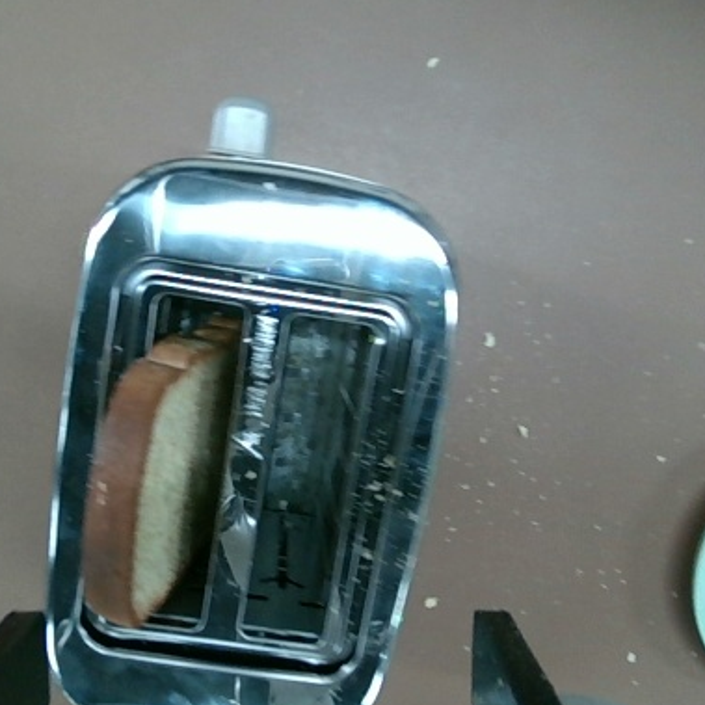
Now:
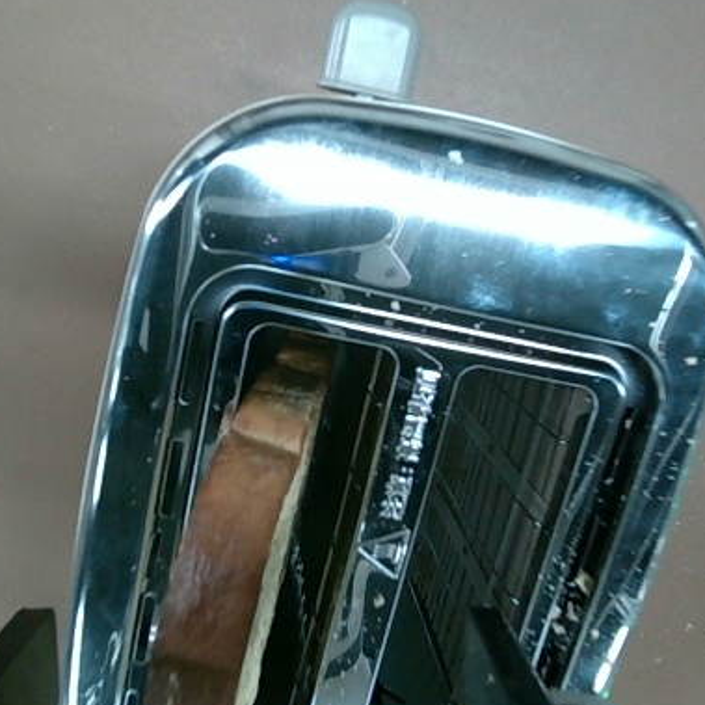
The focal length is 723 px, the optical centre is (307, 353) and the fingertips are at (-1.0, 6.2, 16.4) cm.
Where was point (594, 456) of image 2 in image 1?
[383, 371]
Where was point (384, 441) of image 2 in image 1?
[244, 366]
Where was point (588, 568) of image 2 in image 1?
[391, 451]
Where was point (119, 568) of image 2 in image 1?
[81, 456]
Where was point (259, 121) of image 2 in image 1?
[157, 172]
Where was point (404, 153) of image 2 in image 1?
[240, 185]
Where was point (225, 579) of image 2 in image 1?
[130, 428]
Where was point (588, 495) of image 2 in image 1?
[383, 398]
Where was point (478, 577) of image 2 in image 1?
[323, 461]
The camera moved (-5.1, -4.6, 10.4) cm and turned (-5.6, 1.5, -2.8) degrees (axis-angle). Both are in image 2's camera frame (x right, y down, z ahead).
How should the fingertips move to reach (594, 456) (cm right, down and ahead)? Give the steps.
In image 1: (383, 371)
Lens distortion: small
Without the rotation = (383, 371) rotated by (5.6, -1.5, 2.8) degrees = (365, 304)
Disparity in x = 365 - 594 = -229 px
Pixels from centre = 365 - 307 = 58 px
Depth = (focal length * move right - pixels from centre * move ahead) / disparity = (723 * (-5.1) - 58 * 10.4) / (-229) = (-3687.3 - 603.2) / (-229) = -4290.5 / (-229) = 18.7 cm
Right of the camera = (x - centre x) * depth / focal length = (594 - 307) * 18.7 / 723 = 7.4 cm
Down from the camera = (y - centre y) * depth / focal length = (456 - 353) * 18.7 / 723 = 2.7 cm
From the fingertips = (right, down, depth) - fingertips = (7.4, 2.7, 18.7) - (-1.0, 6.2, 16.4) = (8.4, -3.5, 2.3) cm
Is that point where the fingertips would close? no
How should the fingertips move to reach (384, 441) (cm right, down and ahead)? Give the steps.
In image 1: (244, 366)
Lens distortion: small
Without the rotation = (244, 366) rotated by (5.6, -1.5, 2.8) degrees = (226, 292)
Disparity in x = 226 - 384 = -158 px
Pixels from centre = 226 - 307 = -81 px
Depth = (focal length * move right - pixels from centre * move ahead) / disparity = (723 * (-5.1) - (-81) * 10.4) / (-158) = (-3687.3 - (-842.4)) / (-158) = -2844.9 / (-158) = 18.0 cm
Right of the camera = (x - centre x) * depth / focal length = (384 - 307) * 18.0 / 723 = 1.9 cm
Down from the camera = (y - centre y) * depth / focal length = (441 - 353) * 18.0 / 723 = 2.2 cm
From the fingertips = (right, down, depth) - fingertips = (1.9, 2.2, 18.0) - (-1.0, 6.2, 16.4) = (2.9, -4.0, 1.6) cm
Is that point where the fingertips would close? no
